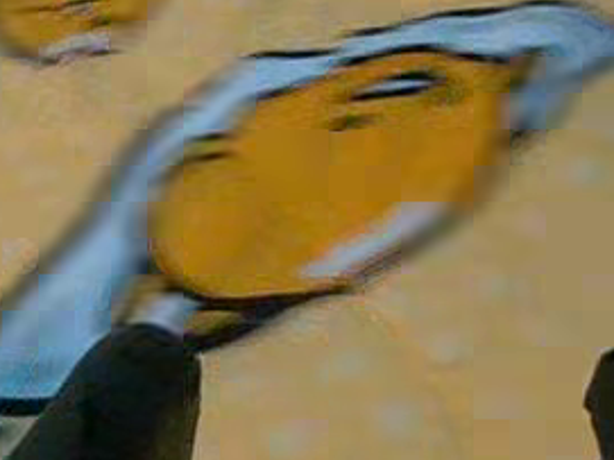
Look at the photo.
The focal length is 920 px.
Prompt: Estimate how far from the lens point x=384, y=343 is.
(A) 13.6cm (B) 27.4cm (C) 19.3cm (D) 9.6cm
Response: B

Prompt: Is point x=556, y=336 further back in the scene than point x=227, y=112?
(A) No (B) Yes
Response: A

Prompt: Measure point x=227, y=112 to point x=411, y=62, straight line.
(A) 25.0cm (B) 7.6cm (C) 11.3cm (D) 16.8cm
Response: B

